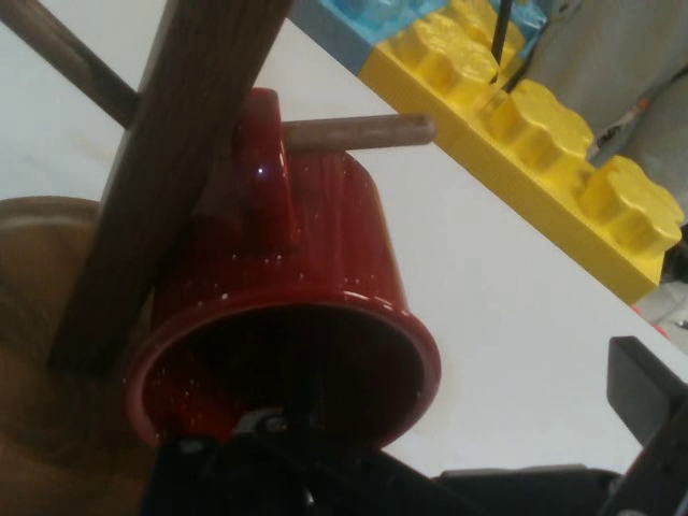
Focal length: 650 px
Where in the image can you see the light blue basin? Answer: Can't see any light blue basin
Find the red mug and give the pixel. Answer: [313, 290]
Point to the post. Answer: [172, 172]
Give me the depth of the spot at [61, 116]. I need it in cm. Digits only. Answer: 35.3
